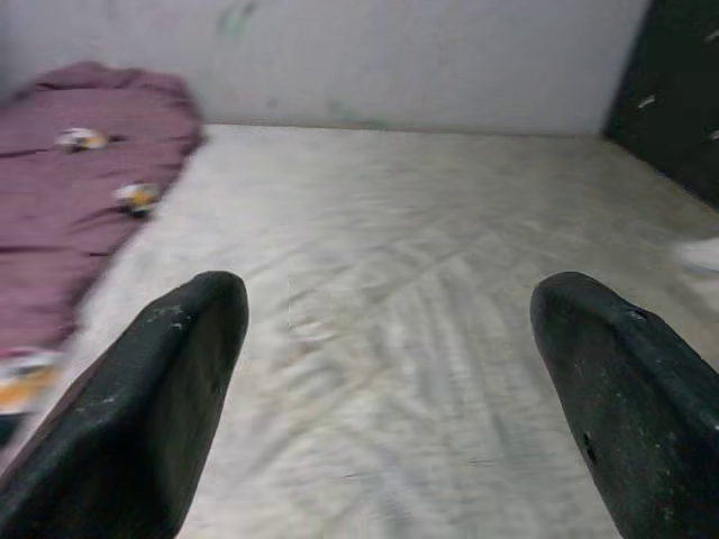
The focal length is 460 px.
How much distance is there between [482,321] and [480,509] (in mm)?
284

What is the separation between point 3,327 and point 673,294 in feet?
3.25

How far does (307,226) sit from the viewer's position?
2.852ft

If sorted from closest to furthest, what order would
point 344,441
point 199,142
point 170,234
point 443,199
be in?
point 344,441 < point 170,234 < point 443,199 < point 199,142

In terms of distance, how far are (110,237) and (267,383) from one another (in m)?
0.42

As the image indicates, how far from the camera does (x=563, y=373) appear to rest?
9.0 centimetres

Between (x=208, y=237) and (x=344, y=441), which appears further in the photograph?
(x=208, y=237)

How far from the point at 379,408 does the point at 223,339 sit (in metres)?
0.47

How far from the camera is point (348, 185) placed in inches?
40.23

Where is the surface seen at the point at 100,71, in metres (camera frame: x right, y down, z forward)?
(-0.691, -0.517, 1.196)

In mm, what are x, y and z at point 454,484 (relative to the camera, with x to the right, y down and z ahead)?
(92, 221, 465)

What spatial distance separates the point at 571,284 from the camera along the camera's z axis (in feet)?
0.29

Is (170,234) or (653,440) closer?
(653,440)

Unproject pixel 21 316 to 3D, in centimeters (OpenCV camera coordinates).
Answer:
(-44.1, 6.2, 58.7)

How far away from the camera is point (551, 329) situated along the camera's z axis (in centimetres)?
9.3

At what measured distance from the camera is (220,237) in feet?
2.70

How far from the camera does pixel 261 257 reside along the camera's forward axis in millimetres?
778

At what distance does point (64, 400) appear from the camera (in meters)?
0.06

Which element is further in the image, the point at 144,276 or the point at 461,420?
the point at 144,276

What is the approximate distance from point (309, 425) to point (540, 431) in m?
0.26

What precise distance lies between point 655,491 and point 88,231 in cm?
87.9

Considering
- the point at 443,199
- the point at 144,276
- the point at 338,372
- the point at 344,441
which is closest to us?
the point at 344,441

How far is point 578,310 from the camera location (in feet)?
0.27
